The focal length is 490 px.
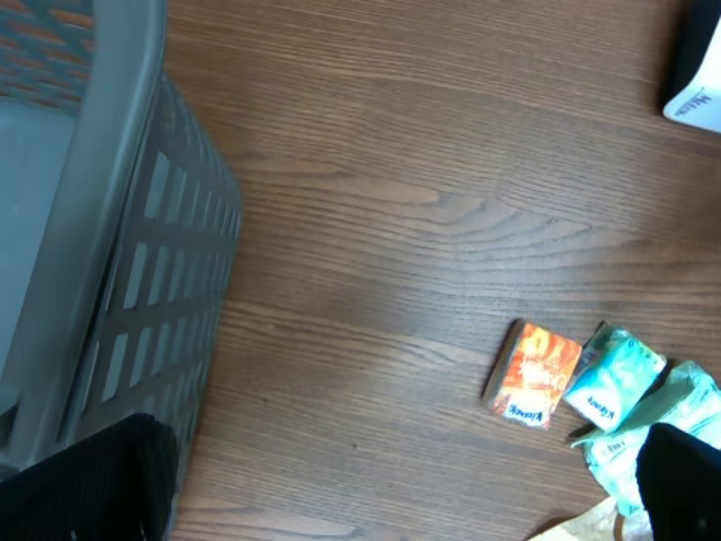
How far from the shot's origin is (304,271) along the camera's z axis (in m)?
0.407

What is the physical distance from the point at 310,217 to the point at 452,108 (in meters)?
0.150

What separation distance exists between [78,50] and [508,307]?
13.39 inches

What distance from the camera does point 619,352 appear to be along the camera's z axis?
0.363 meters

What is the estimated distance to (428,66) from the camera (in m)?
0.407

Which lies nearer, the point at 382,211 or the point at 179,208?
the point at 179,208

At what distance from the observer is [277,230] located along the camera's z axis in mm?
409

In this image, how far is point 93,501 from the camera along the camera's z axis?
0.260 feet

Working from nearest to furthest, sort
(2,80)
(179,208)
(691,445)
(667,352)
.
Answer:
(691,445)
(179,208)
(2,80)
(667,352)

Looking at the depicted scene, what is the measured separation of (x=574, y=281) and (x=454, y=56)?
0.216 meters

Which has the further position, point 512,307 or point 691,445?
point 512,307

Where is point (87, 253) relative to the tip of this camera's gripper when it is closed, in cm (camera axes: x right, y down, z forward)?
(-7.2, -3.8, 2.7)

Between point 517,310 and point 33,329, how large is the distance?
1.141ft

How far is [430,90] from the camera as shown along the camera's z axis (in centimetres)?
40.7

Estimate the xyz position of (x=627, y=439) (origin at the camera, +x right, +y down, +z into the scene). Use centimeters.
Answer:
(20.9, 13.3, 36.4)

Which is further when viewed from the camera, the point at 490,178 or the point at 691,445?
the point at 490,178

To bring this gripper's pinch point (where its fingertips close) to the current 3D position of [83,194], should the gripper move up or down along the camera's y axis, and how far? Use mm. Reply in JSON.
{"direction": "up", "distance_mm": 52}

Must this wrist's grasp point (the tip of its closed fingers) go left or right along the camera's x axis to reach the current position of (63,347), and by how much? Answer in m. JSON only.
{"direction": "left", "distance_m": 0.077}

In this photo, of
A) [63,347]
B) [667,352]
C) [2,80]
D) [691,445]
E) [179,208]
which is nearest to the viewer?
[691,445]

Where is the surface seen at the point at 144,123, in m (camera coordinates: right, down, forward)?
(-0.053, -0.037, 0.126)

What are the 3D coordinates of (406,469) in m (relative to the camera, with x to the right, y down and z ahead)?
(0.038, 0.164, 0.400)

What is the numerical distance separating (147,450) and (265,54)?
1.268 ft

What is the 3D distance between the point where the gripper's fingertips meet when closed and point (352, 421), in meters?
0.321

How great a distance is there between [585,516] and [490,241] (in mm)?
244

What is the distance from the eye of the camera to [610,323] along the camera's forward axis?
1.295 feet

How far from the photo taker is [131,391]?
0.698ft

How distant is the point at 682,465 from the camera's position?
0.078m
